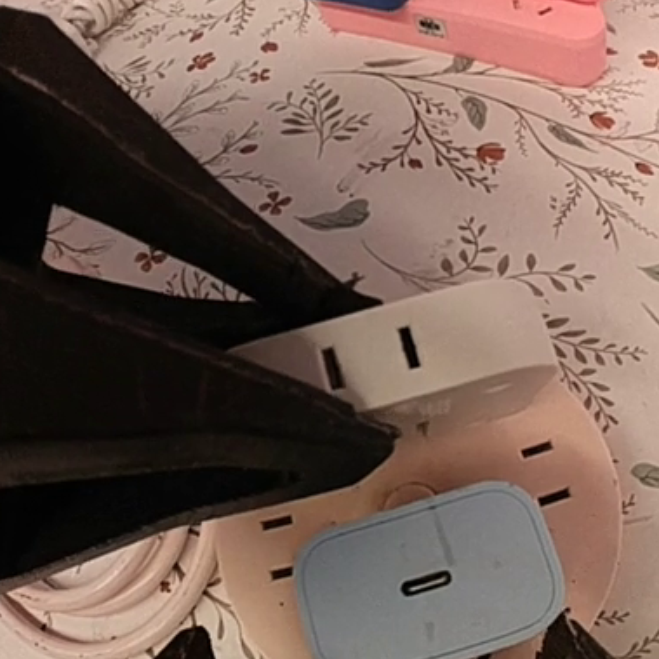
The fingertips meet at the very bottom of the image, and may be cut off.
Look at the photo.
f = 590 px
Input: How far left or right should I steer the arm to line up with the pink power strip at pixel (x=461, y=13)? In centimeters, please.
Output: Right 4.0 cm
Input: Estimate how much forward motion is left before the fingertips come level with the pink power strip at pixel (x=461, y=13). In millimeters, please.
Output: 207 mm
